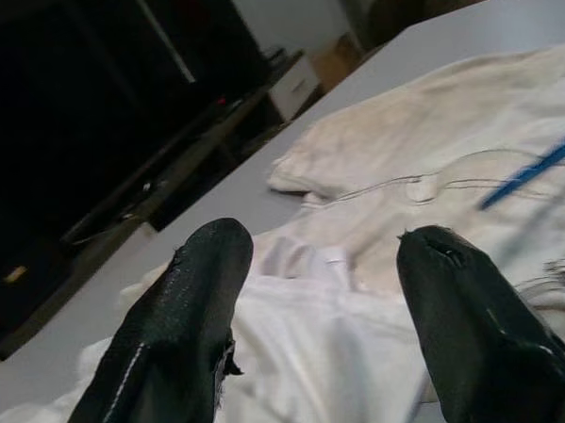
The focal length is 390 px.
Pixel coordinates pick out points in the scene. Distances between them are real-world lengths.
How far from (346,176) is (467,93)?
159mm

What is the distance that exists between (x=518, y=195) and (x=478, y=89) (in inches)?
8.76

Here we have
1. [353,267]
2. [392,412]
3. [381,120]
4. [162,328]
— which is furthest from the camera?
[381,120]

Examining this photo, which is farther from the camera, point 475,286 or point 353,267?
point 353,267

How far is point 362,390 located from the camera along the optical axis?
188 millimetres

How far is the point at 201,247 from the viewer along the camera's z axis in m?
0.082

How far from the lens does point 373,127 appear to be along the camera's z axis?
18.25 inches

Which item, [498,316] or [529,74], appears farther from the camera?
[529,74]

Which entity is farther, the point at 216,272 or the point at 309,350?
the point at 309,350

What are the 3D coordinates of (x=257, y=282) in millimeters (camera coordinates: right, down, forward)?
(-17, 48, 263)

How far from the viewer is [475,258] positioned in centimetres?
7.4

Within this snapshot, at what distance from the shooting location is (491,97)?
37.3 cm

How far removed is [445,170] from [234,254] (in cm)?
24.4

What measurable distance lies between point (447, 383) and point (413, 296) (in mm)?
22

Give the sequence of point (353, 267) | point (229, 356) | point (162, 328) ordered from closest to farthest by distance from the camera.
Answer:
point (162, 328) → point (229, 356) → point (353, 267)

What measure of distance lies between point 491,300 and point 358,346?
0.494 ft

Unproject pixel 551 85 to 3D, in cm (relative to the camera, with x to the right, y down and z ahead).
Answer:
(22.3, -10.5, 31.6)

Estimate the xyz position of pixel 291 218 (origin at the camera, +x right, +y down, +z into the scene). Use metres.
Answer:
(0.010, 0.007, 0.407)

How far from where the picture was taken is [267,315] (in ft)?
0.789

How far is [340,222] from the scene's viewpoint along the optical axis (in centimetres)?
33.3

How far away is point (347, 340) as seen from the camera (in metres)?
0.209

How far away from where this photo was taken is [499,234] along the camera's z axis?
0.704ft

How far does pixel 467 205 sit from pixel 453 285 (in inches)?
7.62
